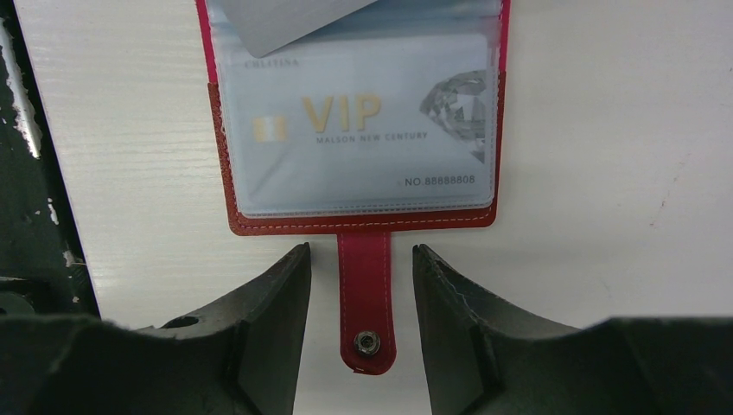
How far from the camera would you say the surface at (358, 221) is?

14.0 cm

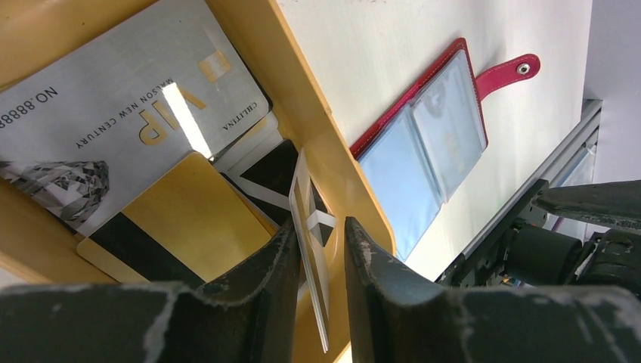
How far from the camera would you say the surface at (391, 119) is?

20.6 cm

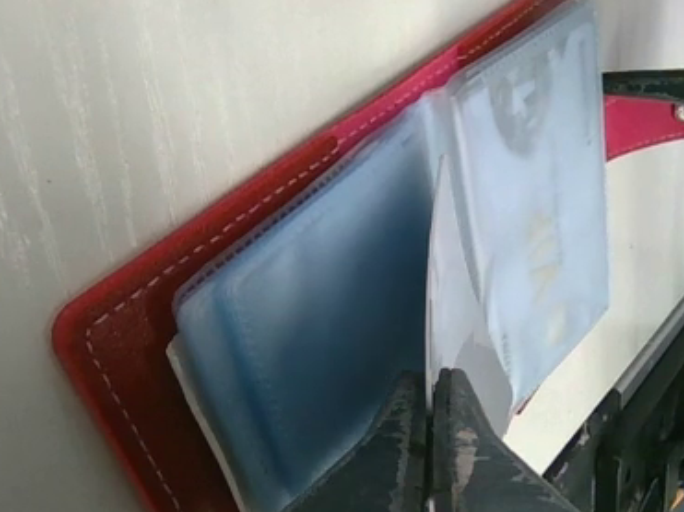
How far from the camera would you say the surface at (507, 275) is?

18.1 cm

